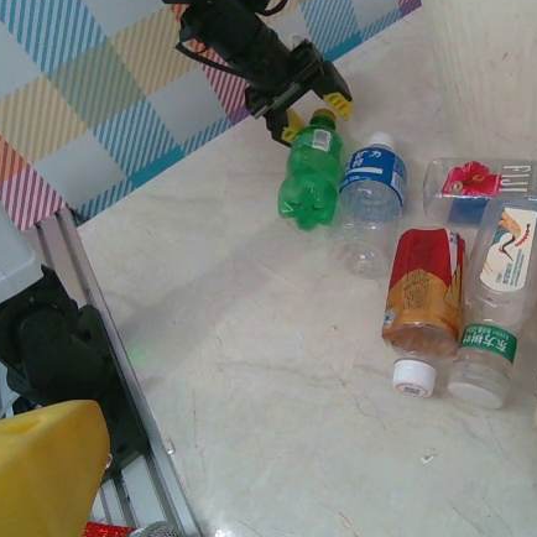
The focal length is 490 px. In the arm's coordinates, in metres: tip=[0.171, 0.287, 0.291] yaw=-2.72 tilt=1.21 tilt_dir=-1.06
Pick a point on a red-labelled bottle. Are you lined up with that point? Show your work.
Red-labelled bottle: at (425, 291)
Spot straight below the gripper: below the image
Gap right in the image ≈ 0.010 m
Gap up in the image ≈ 0.183 m
Image right, in the arm's axes = (cos(yaw), sin(yaw)) = (cos(-2.72), sin(-2.72)) = (-0.912, -0.409)
Image up, in the arm's axes = (-sin(yaw), cos(yaw)) = (0.409, -0.912)
Move = gap right × image right + gap up × image up = 0.010 × (-0.912, -0.409) + 0.183 × (0.409, -0.912) = (0.066, -0.171) m
Goal = tip + move = (0.171, 0.287) + (0.066, -0.171) = (0.237, 0.116) m
Distance to move = √(0.066² + (-0.171)²) = 0.183 m
Lined up (within 0.02 m)? 0.183 ≥ 0.02, so no
